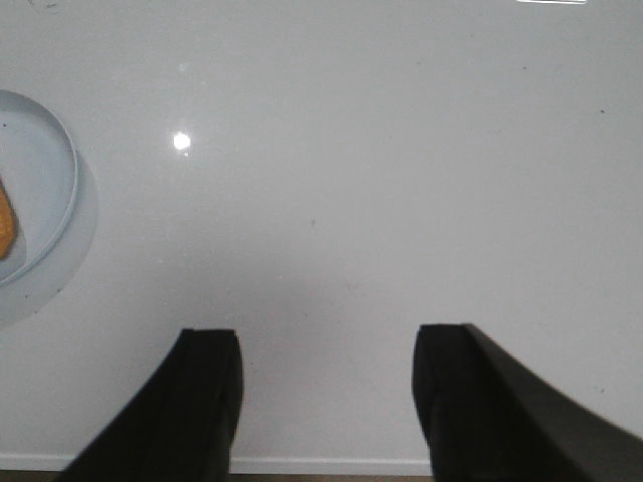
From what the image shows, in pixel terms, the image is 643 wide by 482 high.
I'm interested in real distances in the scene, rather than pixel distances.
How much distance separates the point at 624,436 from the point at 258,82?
16.69 inches

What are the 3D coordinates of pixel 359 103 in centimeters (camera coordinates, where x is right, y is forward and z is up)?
(3.7, 44.6, 11.3)

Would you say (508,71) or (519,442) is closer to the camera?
(519,442)

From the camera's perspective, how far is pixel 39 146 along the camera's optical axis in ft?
1.384

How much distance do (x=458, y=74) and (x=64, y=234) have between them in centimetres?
36.7

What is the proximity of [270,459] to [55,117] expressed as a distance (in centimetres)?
32.2

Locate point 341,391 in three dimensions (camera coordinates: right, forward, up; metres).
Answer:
(0.017, 0.360, -0.117)

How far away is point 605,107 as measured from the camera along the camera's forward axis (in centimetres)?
45.1

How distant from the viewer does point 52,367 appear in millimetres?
361

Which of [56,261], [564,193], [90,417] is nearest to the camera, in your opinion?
[90,417]

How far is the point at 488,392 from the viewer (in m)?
0.088

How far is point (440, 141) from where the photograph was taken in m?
0.435

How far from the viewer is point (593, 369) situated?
1.215 ft

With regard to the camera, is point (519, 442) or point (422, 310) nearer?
point (519, 442)

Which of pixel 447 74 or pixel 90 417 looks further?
pixel 447 74

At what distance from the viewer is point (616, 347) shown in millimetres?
376

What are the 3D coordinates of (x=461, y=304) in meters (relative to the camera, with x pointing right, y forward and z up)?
(0.111, 0.385, -0.058)

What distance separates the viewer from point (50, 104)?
43.7 centimetres

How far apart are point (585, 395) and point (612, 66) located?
30.3 centimetres

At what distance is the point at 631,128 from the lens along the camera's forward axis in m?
0.444

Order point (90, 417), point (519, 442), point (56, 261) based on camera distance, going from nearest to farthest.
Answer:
point (519, 442)
point (90, 417)
point (56, 261)

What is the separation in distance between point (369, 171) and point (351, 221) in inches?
1.93

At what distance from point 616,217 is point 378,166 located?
0.658 ft
